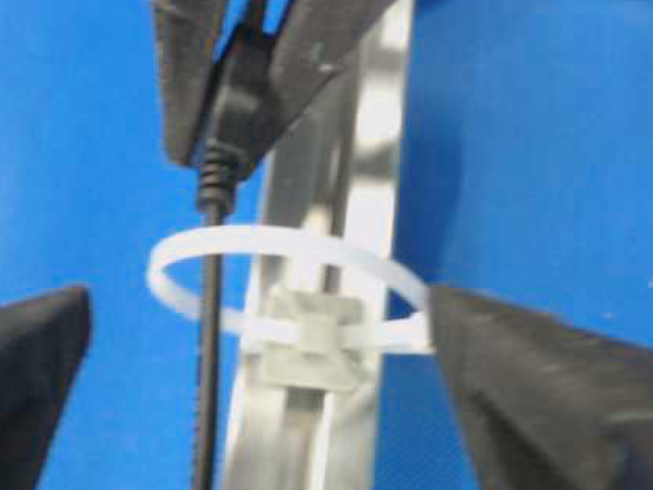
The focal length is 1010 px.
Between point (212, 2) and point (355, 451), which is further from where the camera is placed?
point (355, 451)

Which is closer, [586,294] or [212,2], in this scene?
[212,2]

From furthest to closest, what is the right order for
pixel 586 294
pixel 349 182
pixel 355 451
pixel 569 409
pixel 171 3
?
pixel 586 294, pixel 349 182, pixel 355 451, pixel 171 3, pixel 569 409

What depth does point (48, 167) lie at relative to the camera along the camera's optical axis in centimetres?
25.1

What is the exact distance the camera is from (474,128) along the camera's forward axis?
269mm

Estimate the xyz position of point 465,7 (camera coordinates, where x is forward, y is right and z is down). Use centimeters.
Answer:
(28.8, 3.9, -6.7)

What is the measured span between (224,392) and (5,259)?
0.063m

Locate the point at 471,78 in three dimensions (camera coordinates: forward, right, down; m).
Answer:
(0.276, 0.039, -0.045)

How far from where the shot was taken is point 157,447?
223mm

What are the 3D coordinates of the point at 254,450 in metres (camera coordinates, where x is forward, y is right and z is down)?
(0.198, -0.014, 0.040)

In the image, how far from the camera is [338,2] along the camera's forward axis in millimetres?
148

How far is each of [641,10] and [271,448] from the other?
0.175 m

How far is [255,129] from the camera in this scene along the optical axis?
0.542ft

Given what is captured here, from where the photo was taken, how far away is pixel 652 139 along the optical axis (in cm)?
27.4

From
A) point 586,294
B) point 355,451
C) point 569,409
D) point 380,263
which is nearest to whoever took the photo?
point 569,409

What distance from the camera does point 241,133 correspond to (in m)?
0.165

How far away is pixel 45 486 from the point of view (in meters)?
0.216

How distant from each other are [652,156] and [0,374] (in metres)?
0.202

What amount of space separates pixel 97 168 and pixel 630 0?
159 millimetres

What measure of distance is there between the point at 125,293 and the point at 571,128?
125 millimetres

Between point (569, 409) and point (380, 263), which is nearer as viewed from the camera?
point (569, 409)

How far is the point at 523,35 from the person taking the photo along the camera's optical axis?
28.5 centimetres

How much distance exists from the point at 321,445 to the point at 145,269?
0.068 meters
